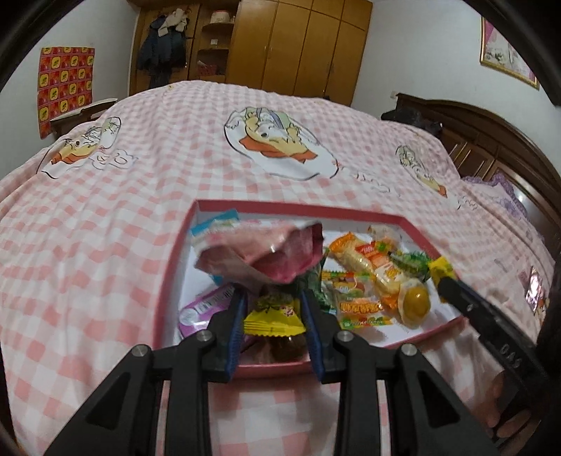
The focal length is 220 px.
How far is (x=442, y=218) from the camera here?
1.277ft

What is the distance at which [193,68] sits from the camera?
6.574 feet

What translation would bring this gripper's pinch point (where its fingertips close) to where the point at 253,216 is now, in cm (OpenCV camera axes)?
(-1.9, -6.0, 10.5)

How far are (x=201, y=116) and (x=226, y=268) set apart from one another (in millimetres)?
481

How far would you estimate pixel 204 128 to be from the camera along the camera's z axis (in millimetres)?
422

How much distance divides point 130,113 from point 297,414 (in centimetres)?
72.0

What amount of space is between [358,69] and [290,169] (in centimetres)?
282.3

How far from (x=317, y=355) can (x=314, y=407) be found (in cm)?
6.2

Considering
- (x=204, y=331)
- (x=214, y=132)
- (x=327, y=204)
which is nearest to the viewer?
(x=204, y=331)

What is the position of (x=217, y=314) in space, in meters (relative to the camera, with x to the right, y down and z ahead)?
(-0.025, 0.035, 0.094)

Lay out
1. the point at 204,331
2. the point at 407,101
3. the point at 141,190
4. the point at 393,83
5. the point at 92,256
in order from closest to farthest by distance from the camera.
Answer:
the point at 204,331
the point at 92,256
the point at 141,190
the point at 407,101
the point at 393,83

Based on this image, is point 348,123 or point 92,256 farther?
point 348,123

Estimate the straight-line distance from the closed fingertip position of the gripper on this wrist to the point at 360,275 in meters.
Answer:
0.087

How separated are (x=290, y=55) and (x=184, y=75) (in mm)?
1419

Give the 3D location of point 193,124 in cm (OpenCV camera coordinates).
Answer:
(-18.0, -26.6, 42.0)

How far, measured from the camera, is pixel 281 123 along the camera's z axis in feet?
1.723

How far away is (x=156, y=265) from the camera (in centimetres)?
17.1

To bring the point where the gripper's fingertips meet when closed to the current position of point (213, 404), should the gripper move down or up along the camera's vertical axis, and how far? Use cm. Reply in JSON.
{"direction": "down", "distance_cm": 5.9}

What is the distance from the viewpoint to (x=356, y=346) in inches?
2.75

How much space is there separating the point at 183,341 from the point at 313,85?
283.6cm

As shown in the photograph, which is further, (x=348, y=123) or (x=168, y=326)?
(x=348, y=123)

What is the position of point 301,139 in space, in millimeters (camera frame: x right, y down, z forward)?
(77, -261, 512)

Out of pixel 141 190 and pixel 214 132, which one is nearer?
pixel 141 190

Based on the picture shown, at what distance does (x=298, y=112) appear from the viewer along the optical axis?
0.579 meters

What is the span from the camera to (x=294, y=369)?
0.341 feet

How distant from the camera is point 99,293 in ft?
0.413

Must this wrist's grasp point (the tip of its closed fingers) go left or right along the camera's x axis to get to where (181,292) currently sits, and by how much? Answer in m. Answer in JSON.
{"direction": "left", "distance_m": 0.070}
